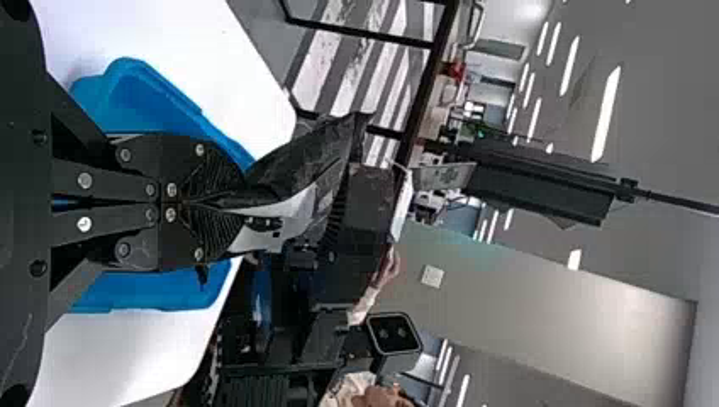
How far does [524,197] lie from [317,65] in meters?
1.686

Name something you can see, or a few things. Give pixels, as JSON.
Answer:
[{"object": "packet", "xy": [294, 183]}]

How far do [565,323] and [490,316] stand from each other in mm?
445

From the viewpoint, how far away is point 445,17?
1511 millimetres

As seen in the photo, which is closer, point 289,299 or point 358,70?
point 289,299

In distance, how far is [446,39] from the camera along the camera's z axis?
1.488 meters

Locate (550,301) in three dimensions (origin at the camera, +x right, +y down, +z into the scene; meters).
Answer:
(1.204, 0.627, 2.308)

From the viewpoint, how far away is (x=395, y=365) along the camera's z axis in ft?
1.038

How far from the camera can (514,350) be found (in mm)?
2270

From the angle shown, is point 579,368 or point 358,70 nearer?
point 579,368

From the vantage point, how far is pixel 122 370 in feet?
1.715

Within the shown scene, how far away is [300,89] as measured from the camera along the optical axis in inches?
97.40

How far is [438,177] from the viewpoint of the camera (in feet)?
4.844

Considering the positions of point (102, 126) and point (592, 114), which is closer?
point (102, 126)

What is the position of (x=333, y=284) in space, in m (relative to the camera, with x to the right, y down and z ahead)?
(-0.015, 0.045, 0.202)

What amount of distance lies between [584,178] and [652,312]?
1.162 m

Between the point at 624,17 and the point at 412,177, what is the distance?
534.6cm

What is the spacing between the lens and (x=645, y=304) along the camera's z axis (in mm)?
2203
